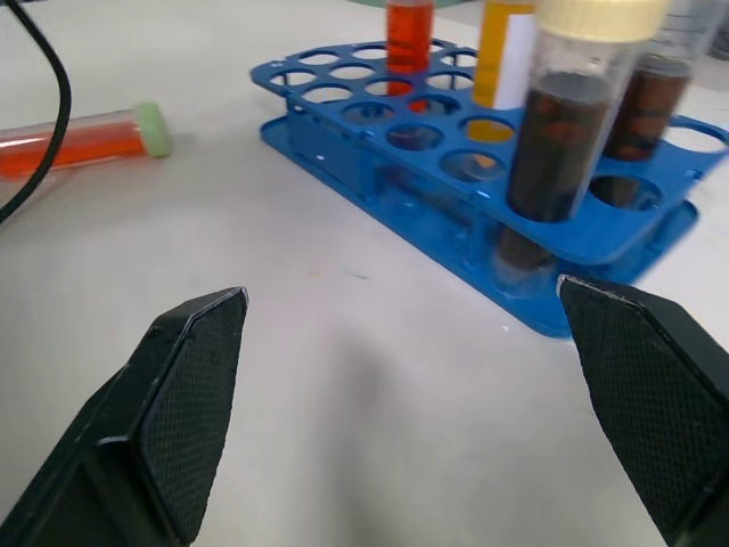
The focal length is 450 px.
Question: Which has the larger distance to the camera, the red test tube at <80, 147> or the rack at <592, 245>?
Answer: the red test tube

